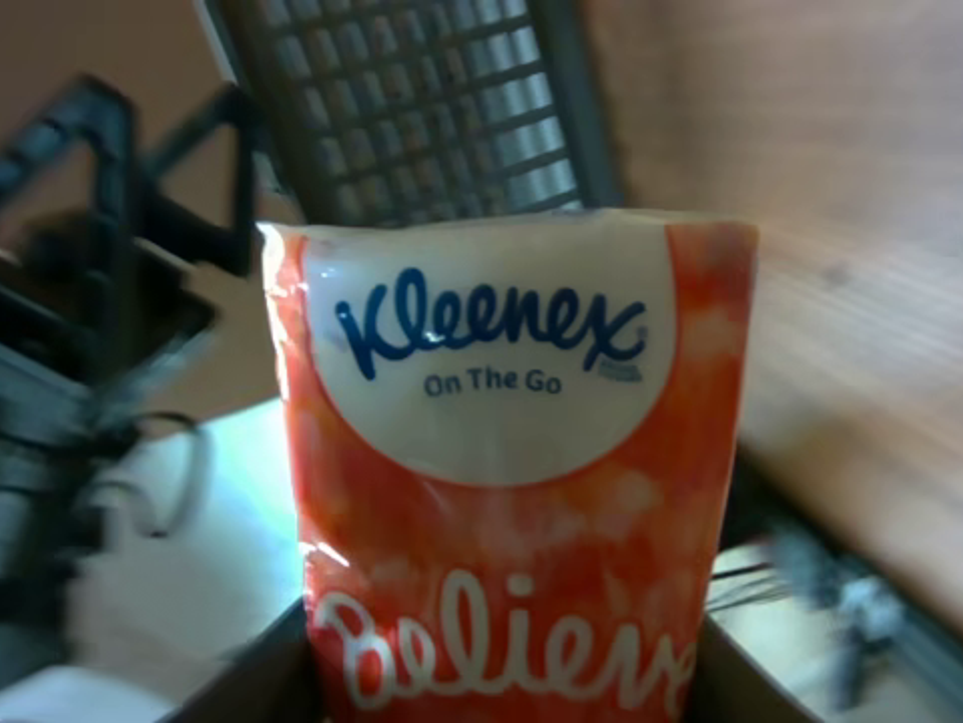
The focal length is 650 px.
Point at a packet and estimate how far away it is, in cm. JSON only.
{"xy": [510, 350], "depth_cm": 6.3}
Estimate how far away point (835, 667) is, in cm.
48.5
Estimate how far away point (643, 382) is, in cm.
6.4
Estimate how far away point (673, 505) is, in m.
0.066
